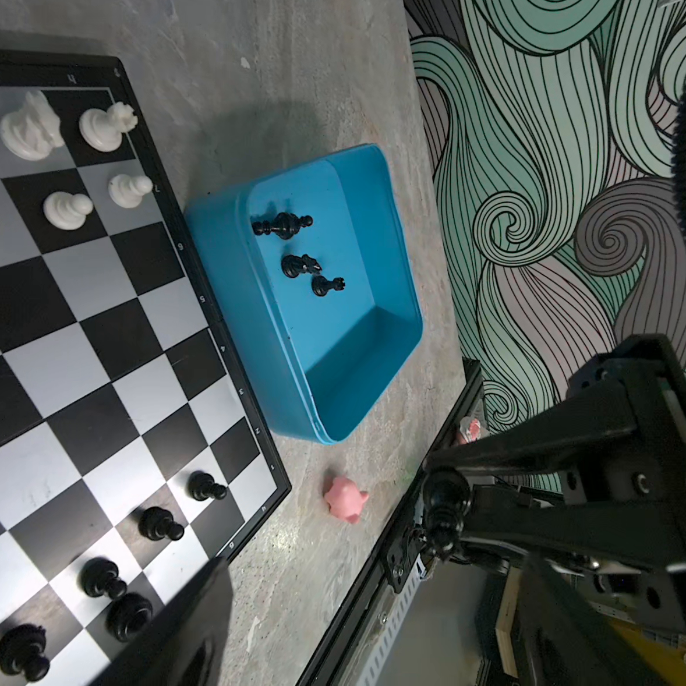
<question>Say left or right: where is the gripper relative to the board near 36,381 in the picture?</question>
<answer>Right.</answer>
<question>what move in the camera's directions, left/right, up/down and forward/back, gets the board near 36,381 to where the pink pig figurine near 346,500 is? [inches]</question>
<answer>5.0 inches to the right / 4.7 inches down / 7.5 inches forward.</answer>
